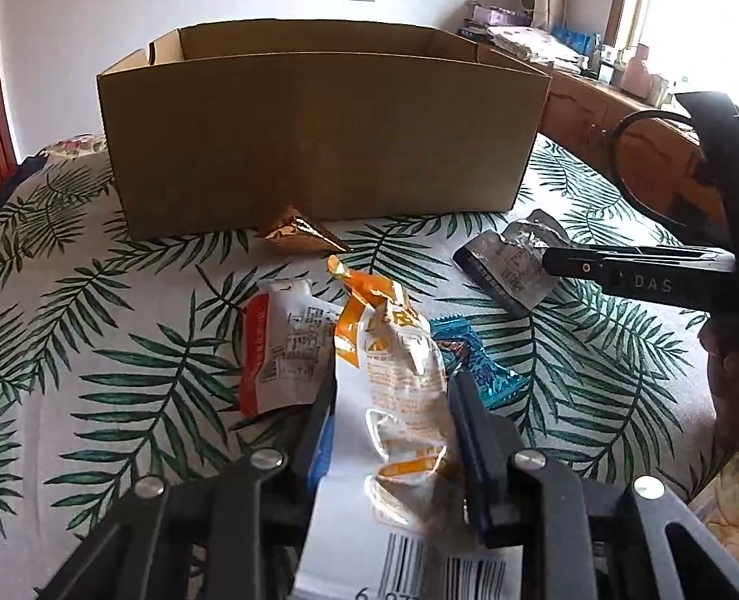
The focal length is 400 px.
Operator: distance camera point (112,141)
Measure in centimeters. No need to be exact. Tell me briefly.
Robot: Point (112,141) sits 19 centimeters from the camera.
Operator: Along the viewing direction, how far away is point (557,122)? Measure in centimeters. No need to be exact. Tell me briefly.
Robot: Relative to the camera, point (557,122) sits at a depth of 139 centimeters.
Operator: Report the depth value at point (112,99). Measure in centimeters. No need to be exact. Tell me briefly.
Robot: The camera is separated from point (112,99) by 17 centimeters.
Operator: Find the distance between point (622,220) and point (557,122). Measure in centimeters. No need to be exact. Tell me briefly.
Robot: The vector from point (622,220) to point (557,122) has a length of 134 centimeters.
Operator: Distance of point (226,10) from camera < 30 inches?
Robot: no
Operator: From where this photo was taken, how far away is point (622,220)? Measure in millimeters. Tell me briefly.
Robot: From the viewpoint of this photo, point (622,220) is 333 millimeters away.
